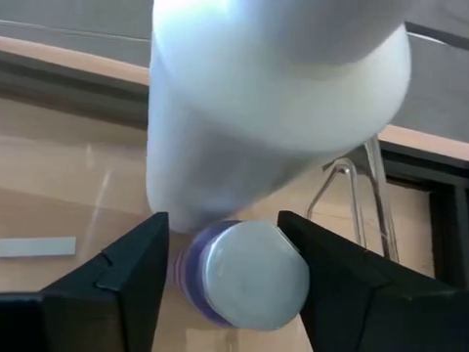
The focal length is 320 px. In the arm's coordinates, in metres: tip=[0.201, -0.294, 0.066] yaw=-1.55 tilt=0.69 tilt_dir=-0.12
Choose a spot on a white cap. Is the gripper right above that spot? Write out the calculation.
White cap: at (256, 272)
Going straight down, the gripper lands at: (230, 227)
Error right in the picture ≈ 0.001 m
Error up in the picture ≈ -0.016 m
Picture right, in the arm's axes = (cos(yaw), sin(yaw)) = (cos(-1.55), sin(-1.55)) = (0.021, -1.000)
Picture up, in the arm's axes = (-sin(yaw), cos(yaw)) = (1.000, 0.021)
Move = error right × picture right + error up × picture up = 0.001 × (0.021, -1.000) + (-0.016) × (1.000, 0.021) = (-0.016, -0.001) m
New position = tip + move = (0.201, -0.294) + (-0.016, -0.001) = (0.185, -0.295) m
Distance to move = √((-0.016)² + (-0.001)²) = 0.016 m
Lined up (within 0.02 m)? 0.016 < 0.02, so yes
